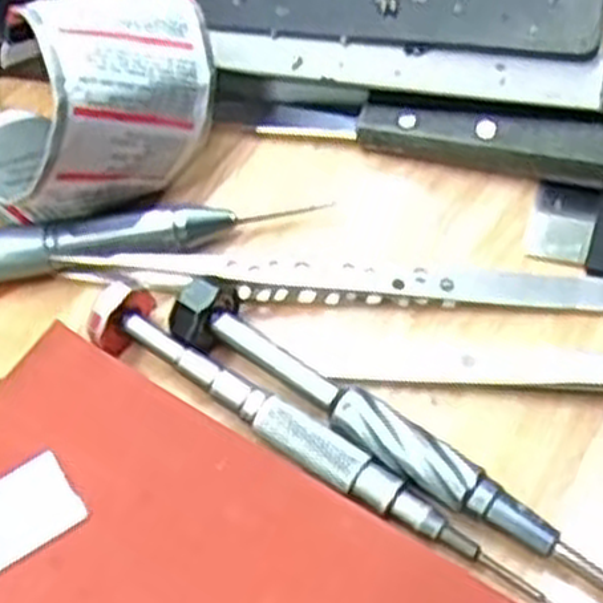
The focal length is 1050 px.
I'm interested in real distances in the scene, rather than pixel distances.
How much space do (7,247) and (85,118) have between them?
40 mm

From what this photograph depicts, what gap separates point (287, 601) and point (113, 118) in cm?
11.3

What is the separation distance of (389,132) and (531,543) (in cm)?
11.0

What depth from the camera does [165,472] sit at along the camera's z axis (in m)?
0.226

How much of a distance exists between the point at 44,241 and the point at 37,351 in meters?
0.028

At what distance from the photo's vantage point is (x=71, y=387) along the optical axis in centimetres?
23.8

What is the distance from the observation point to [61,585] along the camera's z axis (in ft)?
0.709

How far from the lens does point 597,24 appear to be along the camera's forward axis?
28.2cm

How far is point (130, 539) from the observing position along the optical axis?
0.720 ft

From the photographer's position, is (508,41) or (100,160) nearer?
(100,160)

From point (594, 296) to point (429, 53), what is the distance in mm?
86

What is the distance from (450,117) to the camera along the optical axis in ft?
0.868

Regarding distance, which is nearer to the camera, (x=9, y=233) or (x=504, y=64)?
(x=9, y=233)

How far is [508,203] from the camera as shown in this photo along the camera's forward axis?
0.262 metres

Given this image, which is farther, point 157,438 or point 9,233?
point 9,233

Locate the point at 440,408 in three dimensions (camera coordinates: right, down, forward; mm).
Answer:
(31, 24, 235)

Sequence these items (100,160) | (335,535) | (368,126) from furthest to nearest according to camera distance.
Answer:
(368,126) > (100,160) > (335,535)

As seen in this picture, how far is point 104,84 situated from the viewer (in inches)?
9.42

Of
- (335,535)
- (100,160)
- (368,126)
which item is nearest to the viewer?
(335,535)

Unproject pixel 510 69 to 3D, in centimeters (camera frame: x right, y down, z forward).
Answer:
(5.6, -6.3, 28.2)

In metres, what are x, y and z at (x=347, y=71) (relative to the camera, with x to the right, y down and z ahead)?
(0.013, -0.063, 0.290)

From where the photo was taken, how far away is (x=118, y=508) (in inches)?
8.79

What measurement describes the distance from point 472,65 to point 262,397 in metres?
0.115
